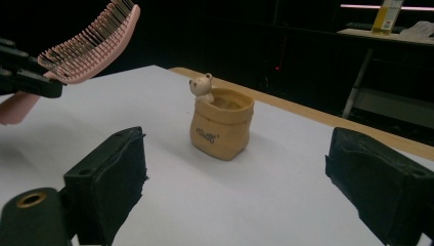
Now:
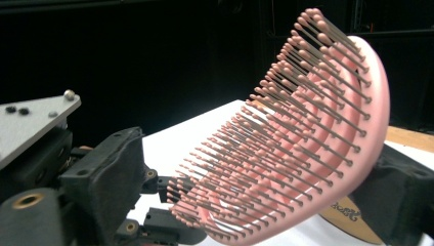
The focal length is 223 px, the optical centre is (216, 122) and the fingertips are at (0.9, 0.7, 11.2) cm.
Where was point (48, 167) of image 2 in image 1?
out of view
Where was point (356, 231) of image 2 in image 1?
[214, 151]
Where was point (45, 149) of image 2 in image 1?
out of view
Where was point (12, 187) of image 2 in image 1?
out of view
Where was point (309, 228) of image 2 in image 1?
[183, 153]
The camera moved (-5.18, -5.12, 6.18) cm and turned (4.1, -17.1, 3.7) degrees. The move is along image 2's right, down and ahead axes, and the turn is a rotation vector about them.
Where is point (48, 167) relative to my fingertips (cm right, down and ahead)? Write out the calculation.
Same point in image 1: out of view, so can't triangulate
Estimated depth ≈ 13.7 cm
Right of the camera = (x − centre x) × depth / focal length = (48 − 216) × 13.7 / 223 = -10.3 cm
Down from the camera = (y − centre y) × depth / focal length = (167 − 122) × 13.7 / 223 = 2.8 cm
Offset = (right, down, depth) − fingertips = (-10.3, 2.8, 13.7) − (0.9, 0.7, 11.2) = (-11.2, 2.1, 2.5) cm
Between the fingers? no
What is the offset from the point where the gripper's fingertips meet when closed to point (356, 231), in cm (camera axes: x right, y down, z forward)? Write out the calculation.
Same point in image 1: (214, 151)
Lens distortion: small
Corrected for the turn = (214, 151) rotated by (-4.1, 17.1, -3.7) degrees = (285, 167)
Shift in x = 285 − 356 = -71 px
Pixels from centre = 285 − 216 = 69 px
Depth = (focal length × move right − pixels from centre × move ahead) / shift = (223 × (-5.18) − 69 × 6.18) / (-71) = (-1155.14 − 426.42) / (-71) = -1581.56 / (-71) = 22.3 cm
Right of the camera = (x − centre x) × depth / focal length = (356 − 216) × 22.3 / 223 = 14.0 cm
Down from the camera = (y − centre y) × depth / focal length = (231 − 122) × 22.3 / 223 = 10.9 cm
Offset = (right, down, depth) − fingertips = (14.0, 10.9, 22.3) − (0.9, 0.7, 11.2) = (13.1, 10.2, 11.1) cm
Between the fingers? no
